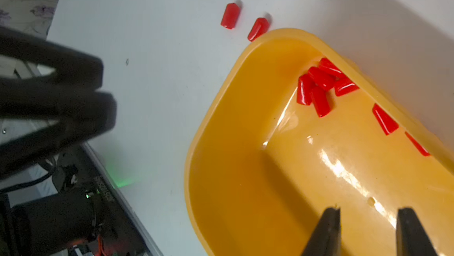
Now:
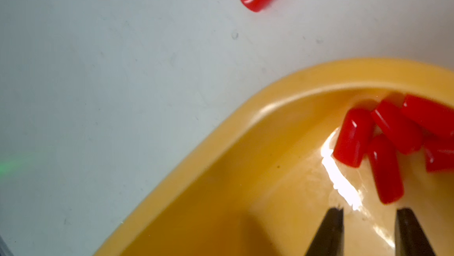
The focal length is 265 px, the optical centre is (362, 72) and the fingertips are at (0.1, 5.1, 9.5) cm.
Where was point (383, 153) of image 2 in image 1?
[318, 93]
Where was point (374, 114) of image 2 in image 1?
[310, 75]
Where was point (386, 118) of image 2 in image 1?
[315, 75]
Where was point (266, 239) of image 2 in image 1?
[274, 164]
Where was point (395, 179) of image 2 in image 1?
[325, 104]
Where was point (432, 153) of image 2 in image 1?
[338, 88]
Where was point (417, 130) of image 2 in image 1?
[331, 78]
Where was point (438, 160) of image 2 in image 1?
[341, 90]
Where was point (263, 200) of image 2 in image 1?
[268, 139]
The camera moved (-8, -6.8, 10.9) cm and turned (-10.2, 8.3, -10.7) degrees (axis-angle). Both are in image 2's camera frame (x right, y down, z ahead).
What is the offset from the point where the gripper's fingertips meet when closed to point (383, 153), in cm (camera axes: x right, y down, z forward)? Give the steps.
In image 1: (318, 93)
Lens distortion: small
Corrected for the turn = (318, 93) rotated by (10.2, -8.3, 10.7) degrees = (278, 33)
Disparity in y = 33 − 153 = -120 px
Pixels from centre = 33 − 72 = -39 px
Depth = (focal length × move down − pixels from centre × move ahead) ÷ disparity = (265 × (-6.8) − (-39) × 10.9) ÷ (-120) = (-1802 − (-425.1)) ÷ (-120) = -1376.9 ÷ (-120) = 11.5 cm
Right of the camera ≈ 0.9 cm
Down from the camera ≈ 3.3 cm
From the fingertips = (right, down, depth) − fingertips = (0.9, 3.3, 11.5) − (0.1, 5.1, 9.5) = (0.8, -1.8, 2.0) cm
Between the fingers? no
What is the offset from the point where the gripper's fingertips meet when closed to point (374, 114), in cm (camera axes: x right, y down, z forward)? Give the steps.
In image 1: (310, 75)
Lens distortion: small
Corrected for the turn = (310, 75) rotated by (10.2, -8.3, 10.7) degrees = (272, 13)
Disparity in x = 272 − 374 = -102 px
Pixels from centre = 272 − 362 = -90 px
Depth = (focal length × move right − pixels from centre × move ahead) ÷ disparity = (265 × (-8) − (-90) × 10.9) ÷ (-102) = (-2120 − (-981)) ÷ (-102) = -1139 ÷ (-102) = 11.2 cm
Right of the camera ≈ 0.5 cm
Down from the camera ≈ 1.6 cm
From the fingertips = (right, down, depth) − fingertips = (0.5, 1.6, 11.2) − (0.1, 5.1, 9.5) = (0.4, -3.5, 1.7) cm
Between the fingers? no
